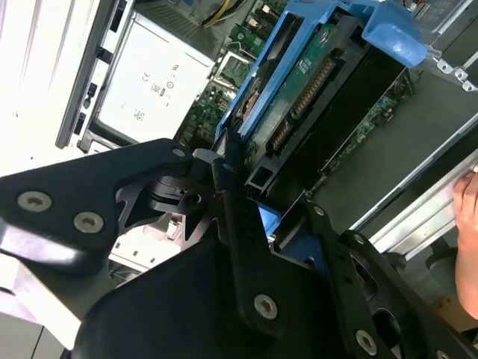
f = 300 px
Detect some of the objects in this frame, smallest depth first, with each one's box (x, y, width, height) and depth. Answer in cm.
green circuit board: [245, 24, 93, 134], 11.8 cm
green circuit board: [229, 25, 36, 33], 38.5 cm
green circuit board: [305, 94, 94, 103], 42.7 cm
green circuit board: [175, 82, 60, 68], 45.3 cm

